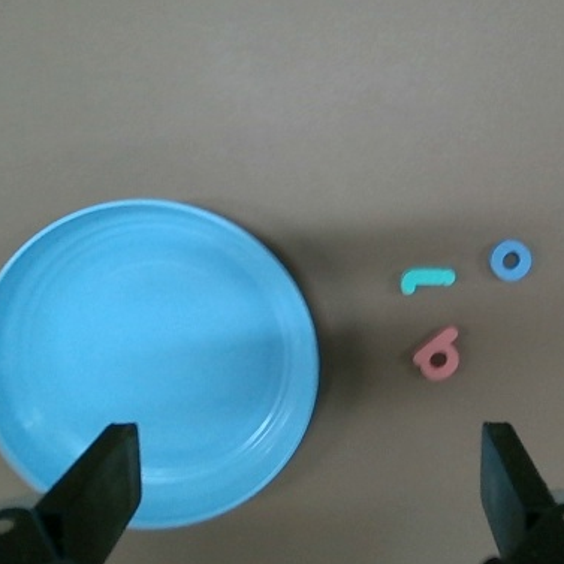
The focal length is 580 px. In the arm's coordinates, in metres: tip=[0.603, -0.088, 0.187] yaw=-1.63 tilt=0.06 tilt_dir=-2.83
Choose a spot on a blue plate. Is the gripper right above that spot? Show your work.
Blue plate: pixel (145, 313)
Where the gripper would land: (325, 272)
Gap right in the image: about -0.110 m
Gap up in the image: about -0.022 m
Image right, in the arm's axes = (cos(yaw), sin(yaw)) = (cos(-1.63), sin(-1.63)) = (-0.059, -0.998)
Image up, in the arm's axes = (-sin(yaw), cos(yaw)) = (0.998, -0.059)
Move = gap right * image right + gap up * image up = -0.110 * (-0.059, -0.998) + (-0.022) * (0.998, -0.059) = (-0.015, 0.111) m
New position = tip + move = (0.603, -0.088) + (-0.015, 0.111) = (0.588, 0.023) m
Length of the move = sqrt((-0.015)^2 + 0.111^2) = 0.112 m
Lined up (within 0.02 m)? 0.112 >= 0.02, so no
